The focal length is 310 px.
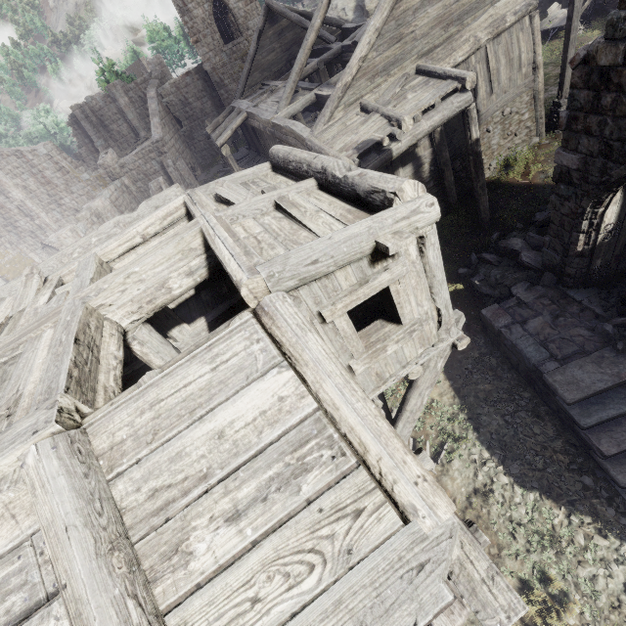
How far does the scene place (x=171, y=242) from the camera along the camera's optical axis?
4945 millimetres

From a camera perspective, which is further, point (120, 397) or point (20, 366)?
point (20, 366)

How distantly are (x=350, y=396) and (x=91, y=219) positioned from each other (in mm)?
26943

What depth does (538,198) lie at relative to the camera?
12367 millimetres

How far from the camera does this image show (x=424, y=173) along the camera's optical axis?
42.5ft

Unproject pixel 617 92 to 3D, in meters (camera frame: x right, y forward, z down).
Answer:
(5.66, 5.81, -4.10)

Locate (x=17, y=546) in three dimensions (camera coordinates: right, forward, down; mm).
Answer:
(-2629, 2781, 2073)

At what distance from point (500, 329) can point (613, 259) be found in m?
3.24

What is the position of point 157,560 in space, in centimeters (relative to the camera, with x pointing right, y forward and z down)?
(-130, 263, 208)

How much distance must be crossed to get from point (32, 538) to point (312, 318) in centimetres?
336

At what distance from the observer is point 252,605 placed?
2.46 meters

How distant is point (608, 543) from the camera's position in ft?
21.9

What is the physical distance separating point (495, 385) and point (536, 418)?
1.27 meters

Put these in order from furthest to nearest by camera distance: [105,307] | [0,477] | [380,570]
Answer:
1. [105,307]
2. [0,477]
3. [380,570]

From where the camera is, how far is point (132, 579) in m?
2.48

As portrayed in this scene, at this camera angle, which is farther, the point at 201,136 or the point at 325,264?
the point at 201,136

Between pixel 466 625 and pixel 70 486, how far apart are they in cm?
877

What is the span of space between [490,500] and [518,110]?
14706 mm

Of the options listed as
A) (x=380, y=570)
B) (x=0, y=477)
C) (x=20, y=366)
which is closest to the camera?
(x=380, y=570)

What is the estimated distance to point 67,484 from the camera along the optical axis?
2.65m

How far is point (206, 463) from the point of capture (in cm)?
284

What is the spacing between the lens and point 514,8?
10836 mm

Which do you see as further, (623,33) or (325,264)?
(623,33)
